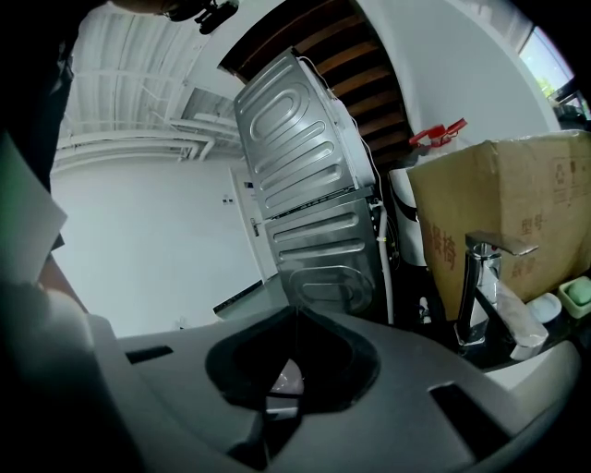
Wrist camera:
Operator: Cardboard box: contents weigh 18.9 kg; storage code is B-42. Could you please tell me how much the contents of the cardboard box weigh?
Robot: 18.9 kg
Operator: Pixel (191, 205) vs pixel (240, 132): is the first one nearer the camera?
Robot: nope
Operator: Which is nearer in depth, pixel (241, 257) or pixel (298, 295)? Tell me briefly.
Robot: I'd say pixel (298, 295).
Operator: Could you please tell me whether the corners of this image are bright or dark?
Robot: Dark, almost black
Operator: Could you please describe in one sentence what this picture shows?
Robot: A wide-angle view over a gripper shows a room with white walls, ribbed metal panels on the back of appliances, a cardboard box, and a chrome faucet.
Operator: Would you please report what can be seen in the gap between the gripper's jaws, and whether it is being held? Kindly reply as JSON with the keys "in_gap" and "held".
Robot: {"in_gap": "something small and pale", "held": "unclear"}
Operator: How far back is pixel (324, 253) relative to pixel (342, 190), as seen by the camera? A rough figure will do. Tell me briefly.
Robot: The gap is 4 in.
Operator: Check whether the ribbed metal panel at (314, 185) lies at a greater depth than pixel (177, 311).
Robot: nope
